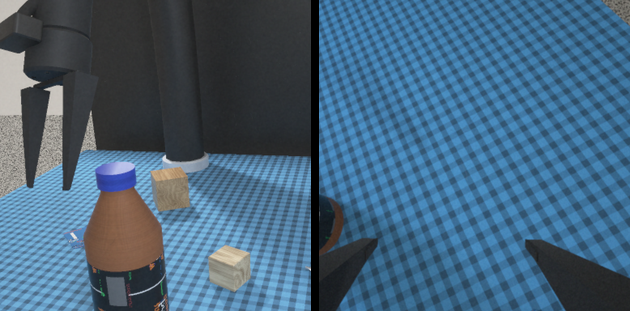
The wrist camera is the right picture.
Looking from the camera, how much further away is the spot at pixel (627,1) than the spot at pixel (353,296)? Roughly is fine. 1.10 metres
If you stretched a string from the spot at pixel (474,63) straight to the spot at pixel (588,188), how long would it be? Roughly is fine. 0.18 metres
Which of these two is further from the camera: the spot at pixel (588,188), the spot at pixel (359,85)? the spot at pixel (359,85)
